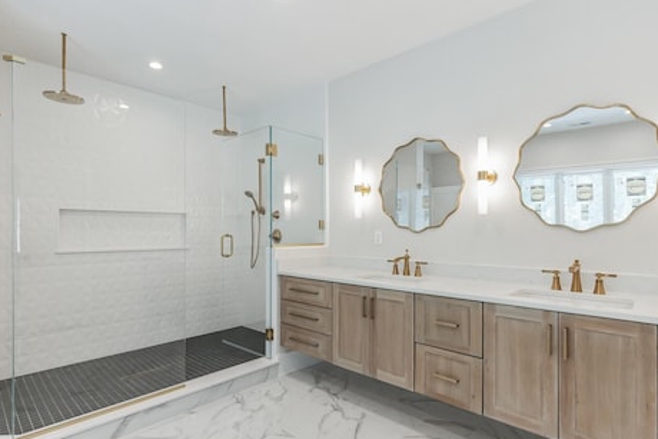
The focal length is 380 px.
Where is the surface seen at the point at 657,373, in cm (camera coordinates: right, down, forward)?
(128, 60, 145)

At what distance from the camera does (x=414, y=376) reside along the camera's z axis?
227 centimetres

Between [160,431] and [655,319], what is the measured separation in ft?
8.56

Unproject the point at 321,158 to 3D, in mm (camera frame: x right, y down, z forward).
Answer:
(-72, -586, 3665)

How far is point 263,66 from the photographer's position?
325 centimetres

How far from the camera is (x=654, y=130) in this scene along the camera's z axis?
6.43ft

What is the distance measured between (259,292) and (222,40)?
2.01m

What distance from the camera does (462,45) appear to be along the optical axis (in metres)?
2.70

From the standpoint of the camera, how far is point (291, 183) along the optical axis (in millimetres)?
3499

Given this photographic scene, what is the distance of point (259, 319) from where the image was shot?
332 cm

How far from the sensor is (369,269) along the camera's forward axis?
3.25 m

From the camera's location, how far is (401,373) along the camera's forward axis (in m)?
2.34

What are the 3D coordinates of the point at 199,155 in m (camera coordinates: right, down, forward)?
(-1.32, -0.66, 3.94)

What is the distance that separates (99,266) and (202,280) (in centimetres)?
91

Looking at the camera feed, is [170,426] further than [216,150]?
No

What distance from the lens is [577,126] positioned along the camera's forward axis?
2203mm

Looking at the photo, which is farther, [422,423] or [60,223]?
[60,223]

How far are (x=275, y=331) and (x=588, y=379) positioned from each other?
7.30 feet

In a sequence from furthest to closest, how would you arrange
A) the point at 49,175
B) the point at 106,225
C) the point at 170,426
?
1. the point at 106,225
2. the point at 49,175
3. the point at 170,426

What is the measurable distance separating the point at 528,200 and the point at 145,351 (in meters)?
3.22

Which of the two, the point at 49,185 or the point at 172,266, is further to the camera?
the point at 172,266

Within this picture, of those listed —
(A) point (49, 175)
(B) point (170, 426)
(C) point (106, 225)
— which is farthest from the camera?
(C) point (106, 225)

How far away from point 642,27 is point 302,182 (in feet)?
8.39
